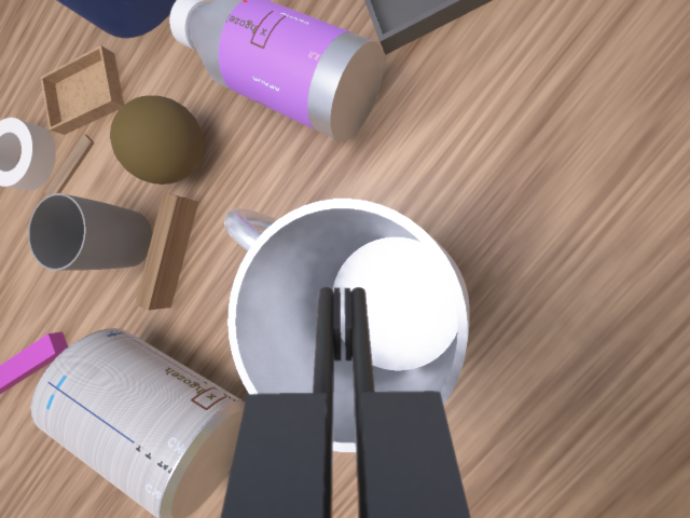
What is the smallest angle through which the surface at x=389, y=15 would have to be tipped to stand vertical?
90 degrees
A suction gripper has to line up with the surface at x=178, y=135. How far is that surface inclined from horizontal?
65 degrees
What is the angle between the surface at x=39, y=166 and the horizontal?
90 degrees
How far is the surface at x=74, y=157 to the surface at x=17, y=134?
1.9in
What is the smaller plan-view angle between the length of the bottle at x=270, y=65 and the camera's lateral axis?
29 degrees
